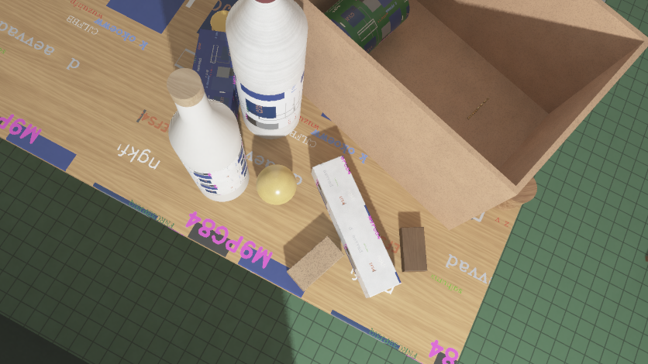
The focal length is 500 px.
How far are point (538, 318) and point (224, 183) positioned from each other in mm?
1037

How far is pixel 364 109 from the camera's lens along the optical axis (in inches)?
25.48

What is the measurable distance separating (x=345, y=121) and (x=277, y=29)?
246 millimetres

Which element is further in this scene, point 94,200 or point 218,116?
point 94,200

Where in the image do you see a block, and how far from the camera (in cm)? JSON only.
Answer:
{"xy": [412, 249], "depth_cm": 70.6}

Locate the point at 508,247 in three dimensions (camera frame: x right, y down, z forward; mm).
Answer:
(498, 177, 1367)

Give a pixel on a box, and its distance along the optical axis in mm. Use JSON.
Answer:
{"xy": [315, 263], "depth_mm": 682}

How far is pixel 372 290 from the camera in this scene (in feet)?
2.195

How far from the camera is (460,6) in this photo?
766 millimetres

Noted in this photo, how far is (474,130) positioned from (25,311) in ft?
3.724

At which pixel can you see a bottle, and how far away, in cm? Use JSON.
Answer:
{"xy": [268, 59], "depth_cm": 52.2}

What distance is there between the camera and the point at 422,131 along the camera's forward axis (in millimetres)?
575

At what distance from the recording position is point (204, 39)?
27.48 inches

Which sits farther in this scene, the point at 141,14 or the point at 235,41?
the point at 141,14

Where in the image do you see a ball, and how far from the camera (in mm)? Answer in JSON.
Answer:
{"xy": [276, 184], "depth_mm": 674}

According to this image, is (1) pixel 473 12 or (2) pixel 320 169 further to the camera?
(1) pixel 473 12

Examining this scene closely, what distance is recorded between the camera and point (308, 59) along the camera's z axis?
662 mm

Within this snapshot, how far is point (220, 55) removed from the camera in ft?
2.276

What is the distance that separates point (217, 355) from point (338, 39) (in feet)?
3.072

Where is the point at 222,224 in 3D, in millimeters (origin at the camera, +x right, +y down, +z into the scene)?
(-144, 60, 711)

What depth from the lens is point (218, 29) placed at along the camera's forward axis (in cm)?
72.7
